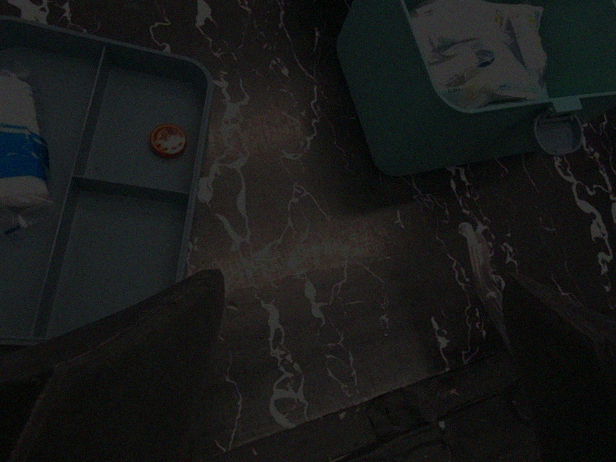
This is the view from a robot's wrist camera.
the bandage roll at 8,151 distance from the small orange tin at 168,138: 0.098 m
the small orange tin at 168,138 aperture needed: 0.027 m
